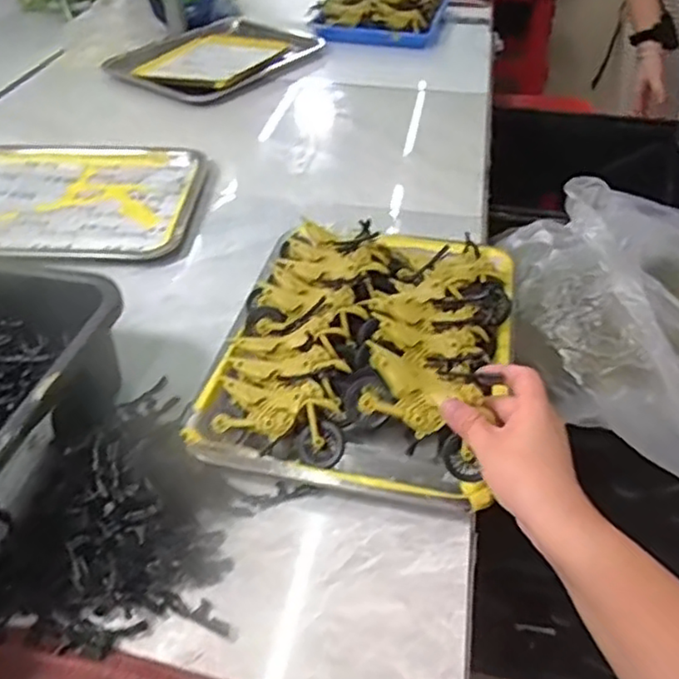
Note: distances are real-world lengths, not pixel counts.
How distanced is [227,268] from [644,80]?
1111 mm

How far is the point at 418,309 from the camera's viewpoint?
1.990 ft

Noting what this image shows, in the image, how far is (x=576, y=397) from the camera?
608mm

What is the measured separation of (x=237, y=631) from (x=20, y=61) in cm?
149.2

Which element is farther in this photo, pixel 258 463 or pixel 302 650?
pixel 258 463

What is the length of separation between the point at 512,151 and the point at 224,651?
1.27 metres

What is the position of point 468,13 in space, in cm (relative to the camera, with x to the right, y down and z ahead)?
(29.2, -74.1, 149.4)

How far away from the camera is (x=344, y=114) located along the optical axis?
1.10 m

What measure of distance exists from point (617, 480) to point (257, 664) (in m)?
0.60

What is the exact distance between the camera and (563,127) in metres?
1.34

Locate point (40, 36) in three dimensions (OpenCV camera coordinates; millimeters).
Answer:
(-708, -718, 1554)

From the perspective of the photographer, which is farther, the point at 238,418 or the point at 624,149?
the point at 624,149

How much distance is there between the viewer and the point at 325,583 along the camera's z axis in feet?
1.50

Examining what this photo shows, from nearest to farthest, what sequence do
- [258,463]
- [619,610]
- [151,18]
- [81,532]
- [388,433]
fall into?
[619,610] < [81,532] < [258,463] < [388,433] < [151,18]

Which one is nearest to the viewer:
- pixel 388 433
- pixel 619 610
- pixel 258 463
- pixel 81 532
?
pixel 619 610

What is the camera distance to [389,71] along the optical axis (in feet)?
4.27

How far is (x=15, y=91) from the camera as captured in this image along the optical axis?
111.3 cm

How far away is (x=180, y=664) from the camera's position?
0.41 m

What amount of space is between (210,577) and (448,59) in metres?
1.18

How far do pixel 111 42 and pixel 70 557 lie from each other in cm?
112.9

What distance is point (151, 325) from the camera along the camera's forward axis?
2.225 feet

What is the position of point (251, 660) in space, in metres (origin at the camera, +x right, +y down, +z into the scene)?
(-0.056, 0.204, 0.418)

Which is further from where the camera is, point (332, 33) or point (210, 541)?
point (332, 33)
